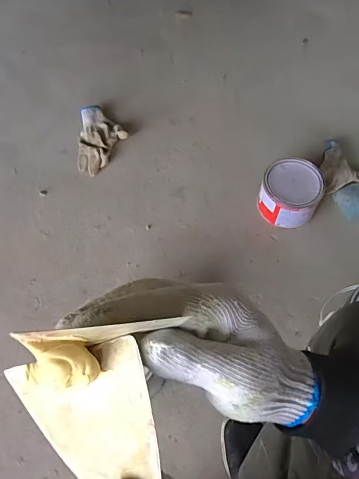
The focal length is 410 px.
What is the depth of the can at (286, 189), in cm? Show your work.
Opposite edges: (291, 158), (290, 228)
True span ≈ 15.7 cm
Span in pixels = √((291 − 290)² + (228 − 158)²) = 70 px
Distance = focal length × true span / span in pixels = 410 × 15.7 / 70 = 92.0 cm
